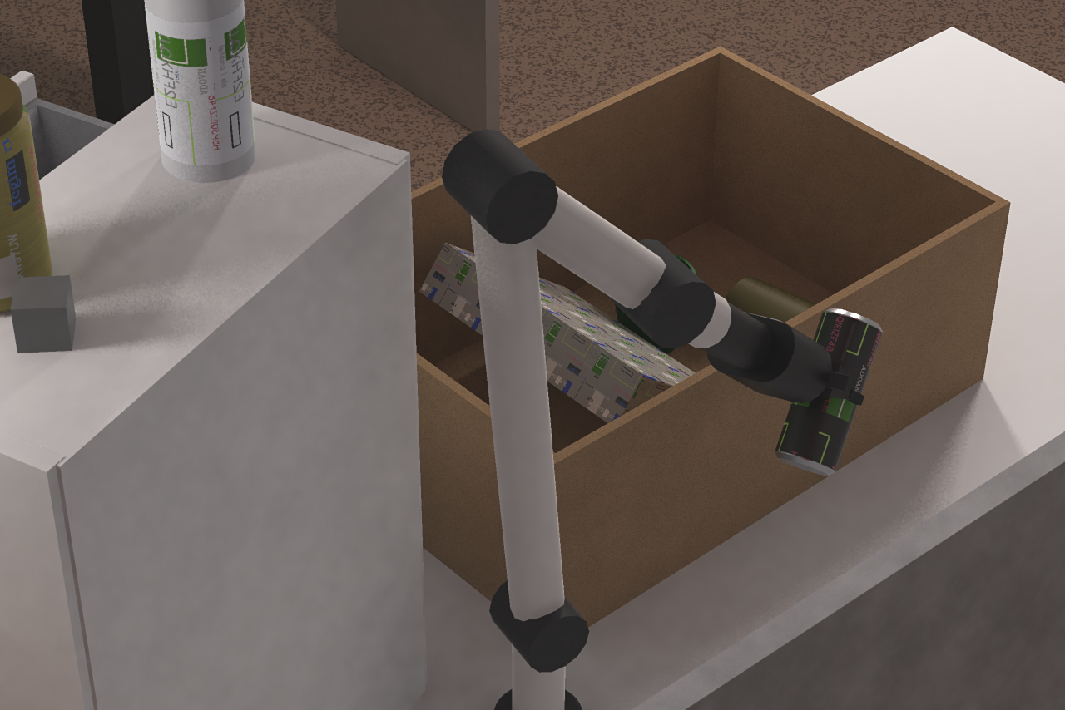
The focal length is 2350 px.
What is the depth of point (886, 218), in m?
2.43
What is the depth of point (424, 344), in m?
2.42
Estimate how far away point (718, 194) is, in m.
2.63
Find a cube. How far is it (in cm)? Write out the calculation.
Location: (43, 313)
Edge pixels: (41, 277), (45, 351)
Size in pixels = sqrt((45 - 41)^2 + (351 - 277)^2) = 74 px
Physical size: about 4.9 cm
Distance = focal length * physical size / size in pixels = 2350 * 4.9 / 74 = 155.6 cm
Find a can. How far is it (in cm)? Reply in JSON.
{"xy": [824, 416], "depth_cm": 195.2}
